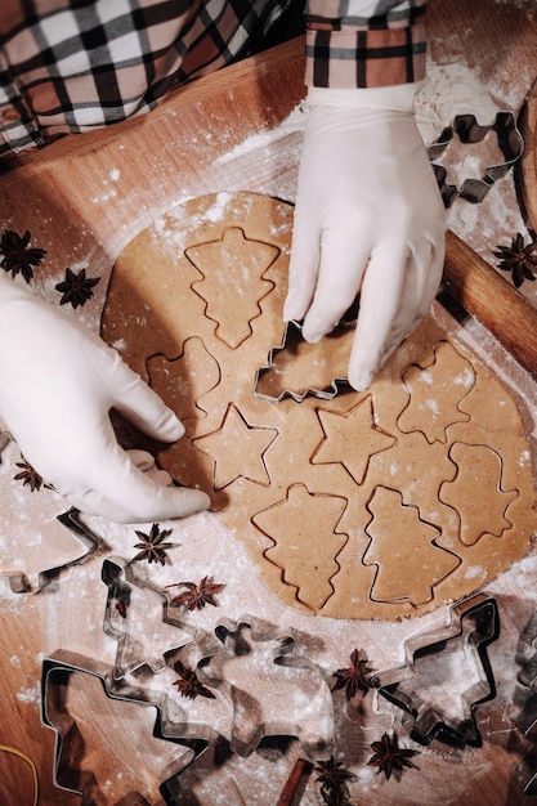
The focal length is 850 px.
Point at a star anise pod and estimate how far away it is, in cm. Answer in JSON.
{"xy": [196, 594], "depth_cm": 50.3}
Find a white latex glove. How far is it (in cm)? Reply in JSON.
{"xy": [366, 224], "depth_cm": 45.4}
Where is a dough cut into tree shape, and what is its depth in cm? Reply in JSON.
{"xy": [305, 532], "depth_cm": 50.6}
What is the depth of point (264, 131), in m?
0.516
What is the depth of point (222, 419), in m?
0.506
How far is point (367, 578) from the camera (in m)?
0.507
